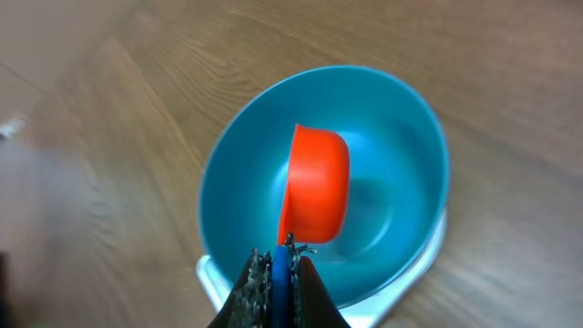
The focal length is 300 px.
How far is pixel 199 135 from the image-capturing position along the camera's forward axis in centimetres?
41.5

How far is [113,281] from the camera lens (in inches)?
14.16

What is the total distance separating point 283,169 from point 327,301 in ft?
0.683

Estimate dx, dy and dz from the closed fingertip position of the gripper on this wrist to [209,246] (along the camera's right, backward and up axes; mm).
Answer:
(-52, -99, -20)

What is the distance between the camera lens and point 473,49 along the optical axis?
11.60 inches

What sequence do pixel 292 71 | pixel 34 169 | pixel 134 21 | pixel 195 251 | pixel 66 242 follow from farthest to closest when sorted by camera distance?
pixel 134 21, pixel 34 169, pixel 66 242, pixel 292 71, pixel 195 251

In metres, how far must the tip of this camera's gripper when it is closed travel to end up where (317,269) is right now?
0.138

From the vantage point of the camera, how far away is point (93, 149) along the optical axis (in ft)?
1.724

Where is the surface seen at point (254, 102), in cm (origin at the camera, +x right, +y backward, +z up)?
(-2.8, -23.9, 4.9)

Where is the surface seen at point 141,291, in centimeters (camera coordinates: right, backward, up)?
(-16.8, -33.4, -14.6)

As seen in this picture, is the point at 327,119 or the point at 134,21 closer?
the point at 327,119

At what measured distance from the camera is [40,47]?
693 millimetres

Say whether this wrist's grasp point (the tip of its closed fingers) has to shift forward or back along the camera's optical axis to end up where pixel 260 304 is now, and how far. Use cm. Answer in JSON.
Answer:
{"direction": "back", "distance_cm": 3.1}

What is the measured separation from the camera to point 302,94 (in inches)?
9.45

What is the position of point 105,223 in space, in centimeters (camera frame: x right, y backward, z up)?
(-26.1, -41.7, -8.7)

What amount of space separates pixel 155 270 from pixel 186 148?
16.2cm

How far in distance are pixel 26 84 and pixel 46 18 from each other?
0.170 m

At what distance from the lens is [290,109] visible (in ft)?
0.823

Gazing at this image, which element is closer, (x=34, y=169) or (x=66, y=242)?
(x=66, y=242)

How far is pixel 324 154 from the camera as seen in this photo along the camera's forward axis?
0.136 metres

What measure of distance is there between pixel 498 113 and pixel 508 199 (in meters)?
0.079

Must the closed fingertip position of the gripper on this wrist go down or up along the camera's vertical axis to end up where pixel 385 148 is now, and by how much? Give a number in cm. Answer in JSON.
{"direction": "up", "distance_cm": 4.7}

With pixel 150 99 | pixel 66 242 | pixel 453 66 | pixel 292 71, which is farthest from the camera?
pixel 150 99

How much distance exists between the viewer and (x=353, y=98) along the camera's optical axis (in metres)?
0.230

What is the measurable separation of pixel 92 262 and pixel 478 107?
48.7cm

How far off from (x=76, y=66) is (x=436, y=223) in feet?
2.990

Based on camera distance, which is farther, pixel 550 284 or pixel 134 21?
pixel 134 21
